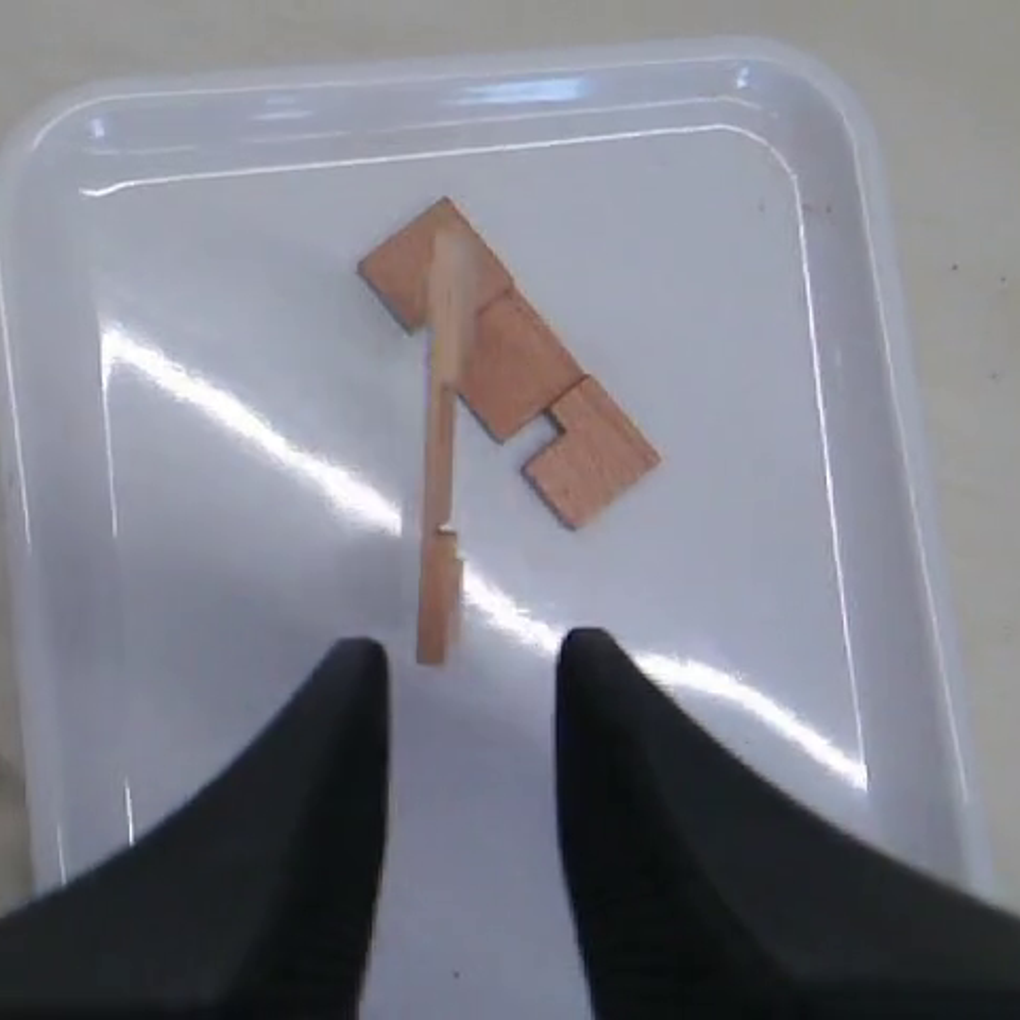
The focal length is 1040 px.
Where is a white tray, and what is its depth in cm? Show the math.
Position in the image: (211, 387)
Endpoints: (13, 577), (930, 500)
Apparent span = √((930 − 13)² + (577 − 500)²) = 920 px
Actual span ≈ 19.8 cm
Depth = focal length × actual span / apparent span = 1040 × 19.8 / 920 = 22.4 cm
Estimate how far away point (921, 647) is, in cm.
23.3
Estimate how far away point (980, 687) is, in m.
0.240
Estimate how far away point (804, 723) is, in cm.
23.4
